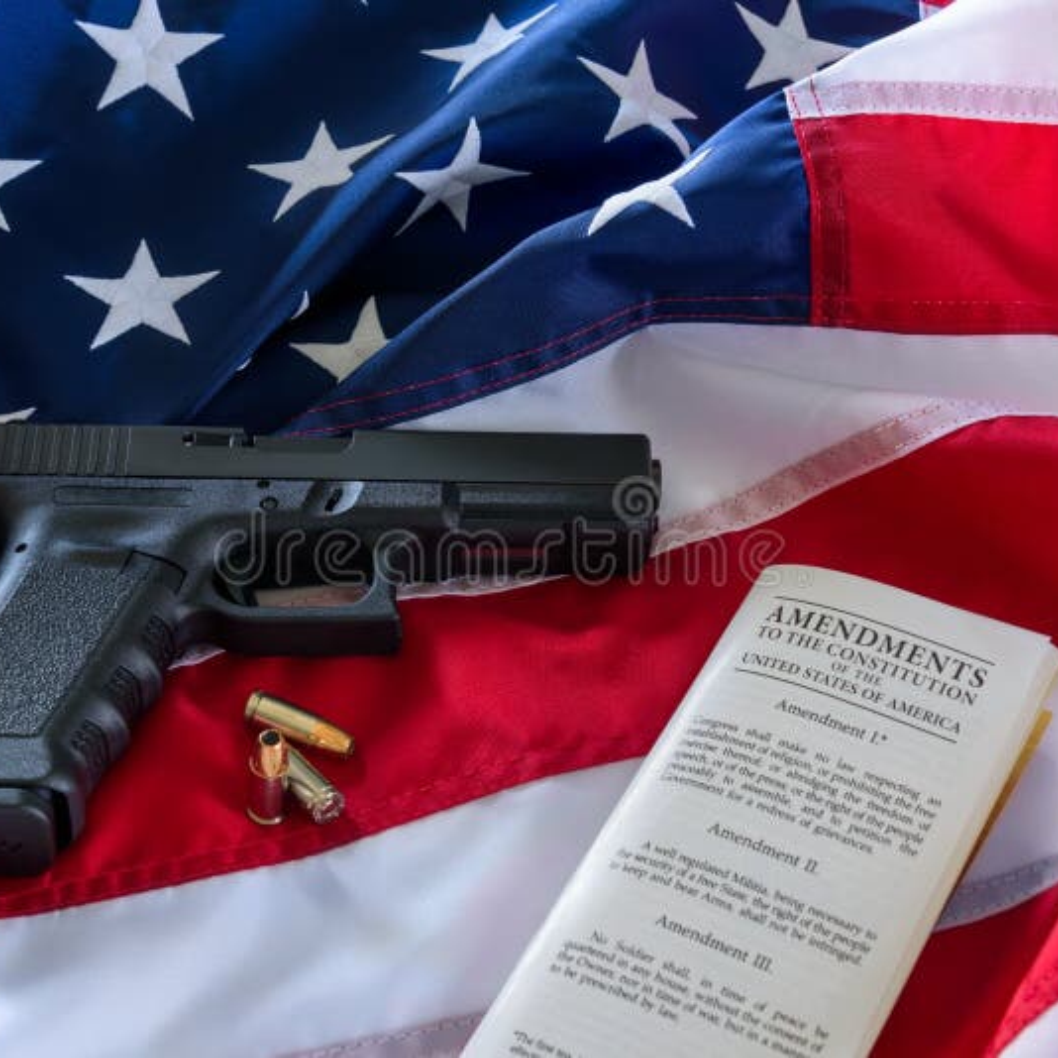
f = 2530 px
longest side of the bullet casing at 298,724	1.1 inches.
true distance the bullet casing at 298,724 to the pistol grip at 18,712	2.6 inches.
